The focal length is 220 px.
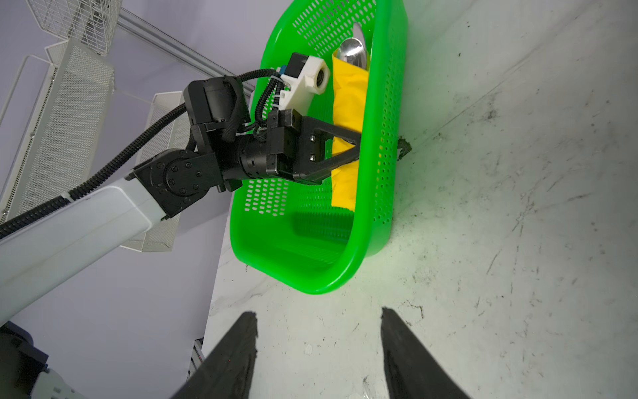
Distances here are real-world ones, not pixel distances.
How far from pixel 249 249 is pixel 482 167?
284mm

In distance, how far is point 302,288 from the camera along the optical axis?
22.1 centimetres

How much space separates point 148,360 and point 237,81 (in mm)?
679

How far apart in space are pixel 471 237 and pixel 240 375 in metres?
0.20

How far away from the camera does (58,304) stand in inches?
18.63

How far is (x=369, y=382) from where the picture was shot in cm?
23.6

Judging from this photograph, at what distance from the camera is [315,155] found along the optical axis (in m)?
0.25

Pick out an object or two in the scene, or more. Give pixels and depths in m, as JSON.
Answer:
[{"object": "rolled paper napkin", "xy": [348, 97], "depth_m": 0.253}, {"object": "green basket", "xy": [344, 276], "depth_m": 0.189}]

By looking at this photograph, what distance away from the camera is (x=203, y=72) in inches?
26.01

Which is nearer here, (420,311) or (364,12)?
(420,311)

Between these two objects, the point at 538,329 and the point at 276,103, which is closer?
the point at 538,329

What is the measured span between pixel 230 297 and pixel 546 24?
62.8 centimetres

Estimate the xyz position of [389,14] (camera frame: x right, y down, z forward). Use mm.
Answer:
(69, -154, 206)

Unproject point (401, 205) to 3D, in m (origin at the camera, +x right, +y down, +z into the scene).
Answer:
(0.097, 0.014, 0.252)

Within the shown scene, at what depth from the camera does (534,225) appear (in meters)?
0.17

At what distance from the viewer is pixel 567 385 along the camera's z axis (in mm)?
142

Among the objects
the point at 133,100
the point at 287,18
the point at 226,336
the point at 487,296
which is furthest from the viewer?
the point at 133,100

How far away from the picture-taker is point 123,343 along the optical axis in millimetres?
536
